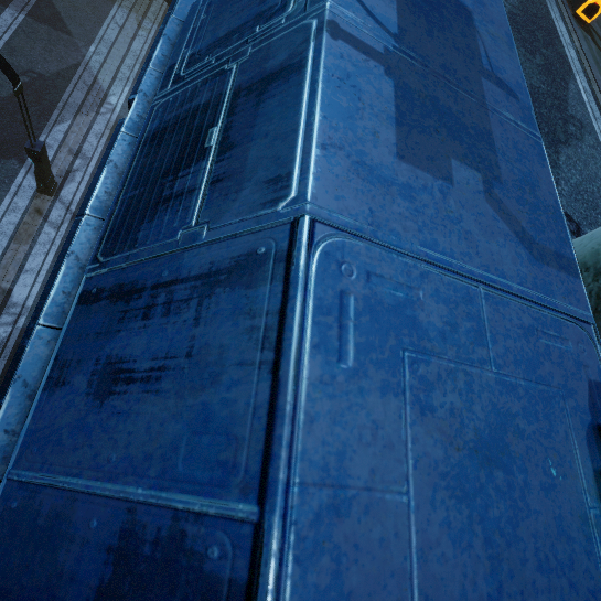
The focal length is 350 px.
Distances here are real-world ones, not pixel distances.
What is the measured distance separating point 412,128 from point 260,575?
1332 millimetres

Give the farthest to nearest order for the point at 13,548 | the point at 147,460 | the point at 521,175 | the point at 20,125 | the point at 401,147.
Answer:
the point at 20,125 > the point at 521,175 > the point at 401,147 > the point at 13,548 > the point at 147,460

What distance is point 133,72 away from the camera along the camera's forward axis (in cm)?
1857

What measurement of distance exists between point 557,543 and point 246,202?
46.5 inches

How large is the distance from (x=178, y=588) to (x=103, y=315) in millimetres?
797

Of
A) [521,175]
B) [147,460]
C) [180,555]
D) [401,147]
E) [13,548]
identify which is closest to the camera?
[180,555]

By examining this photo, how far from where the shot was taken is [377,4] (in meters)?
1.48

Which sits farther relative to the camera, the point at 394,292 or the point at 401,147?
the point at 401,147

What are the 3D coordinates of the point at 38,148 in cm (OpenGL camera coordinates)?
(-912, 528, -1245)

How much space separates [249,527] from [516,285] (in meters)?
1.08

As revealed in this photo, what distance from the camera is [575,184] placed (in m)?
6.89

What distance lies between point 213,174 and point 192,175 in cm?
11

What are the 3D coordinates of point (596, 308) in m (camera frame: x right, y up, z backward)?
(1.45, -0.04, -1.71)

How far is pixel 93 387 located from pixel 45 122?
19602mm

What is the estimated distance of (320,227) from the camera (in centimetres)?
89

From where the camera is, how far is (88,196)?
2948 millimetres

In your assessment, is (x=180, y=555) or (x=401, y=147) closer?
(x=180, y=555)

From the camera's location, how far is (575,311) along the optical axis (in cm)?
126

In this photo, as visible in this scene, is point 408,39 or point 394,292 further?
point 408,39

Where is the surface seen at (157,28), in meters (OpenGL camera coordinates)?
(-8.15, 15.47, -20.43)

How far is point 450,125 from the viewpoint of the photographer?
1.37m

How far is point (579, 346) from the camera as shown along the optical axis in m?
1.19

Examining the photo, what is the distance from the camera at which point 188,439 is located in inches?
29.9
